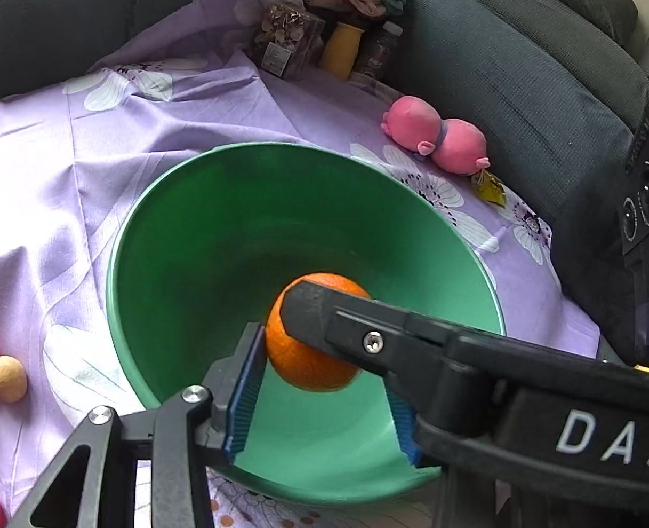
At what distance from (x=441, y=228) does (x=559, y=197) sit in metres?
0.453

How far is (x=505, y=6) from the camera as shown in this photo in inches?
20.18

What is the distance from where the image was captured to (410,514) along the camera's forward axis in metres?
0.136

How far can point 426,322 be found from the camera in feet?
0.214

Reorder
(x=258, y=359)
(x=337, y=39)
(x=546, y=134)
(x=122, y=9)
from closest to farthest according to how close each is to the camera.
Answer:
(x=258, y=359), (x=122, y=9), (x=546, y=134), (x=337, y=39)

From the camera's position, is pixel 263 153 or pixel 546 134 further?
pixel 546 134

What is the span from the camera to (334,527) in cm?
11.7

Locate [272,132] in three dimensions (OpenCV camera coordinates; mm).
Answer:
(-52, -130, 304)

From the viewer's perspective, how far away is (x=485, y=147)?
456mm

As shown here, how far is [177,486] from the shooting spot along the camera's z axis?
49 millimetres

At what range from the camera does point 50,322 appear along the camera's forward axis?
0.126m

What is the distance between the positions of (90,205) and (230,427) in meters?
0.219

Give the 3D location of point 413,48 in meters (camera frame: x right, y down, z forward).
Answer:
(0.186, -0.447, 0.557)

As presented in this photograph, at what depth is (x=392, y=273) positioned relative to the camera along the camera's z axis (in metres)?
0.238

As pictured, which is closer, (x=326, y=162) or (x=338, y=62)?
(x=326, y=162)

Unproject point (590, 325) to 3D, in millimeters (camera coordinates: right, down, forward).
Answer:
(457, 113, 420)

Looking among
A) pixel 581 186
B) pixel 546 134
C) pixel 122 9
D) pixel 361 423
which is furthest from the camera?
pixel 546 134

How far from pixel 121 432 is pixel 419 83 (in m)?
0.701

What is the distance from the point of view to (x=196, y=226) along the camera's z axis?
7.37 inches

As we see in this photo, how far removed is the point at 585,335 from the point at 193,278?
1.813ft

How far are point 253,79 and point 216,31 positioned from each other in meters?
0.168

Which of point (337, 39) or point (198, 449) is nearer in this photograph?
point (198, 449)

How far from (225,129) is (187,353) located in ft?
0.690
